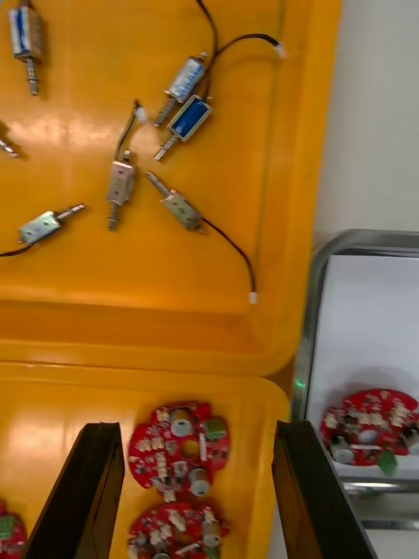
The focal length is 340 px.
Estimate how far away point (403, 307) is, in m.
0.283
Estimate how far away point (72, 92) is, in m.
0.248
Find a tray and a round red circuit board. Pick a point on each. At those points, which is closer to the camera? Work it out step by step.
Tray: at (257, 166), depth ≈ 26.0 cm
Round red circuit board: at (183, 447), depth ≈ 30.1 cm
Compare the depths: 26.0 < 30.1
Answer: tray
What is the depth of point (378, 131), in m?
0.257
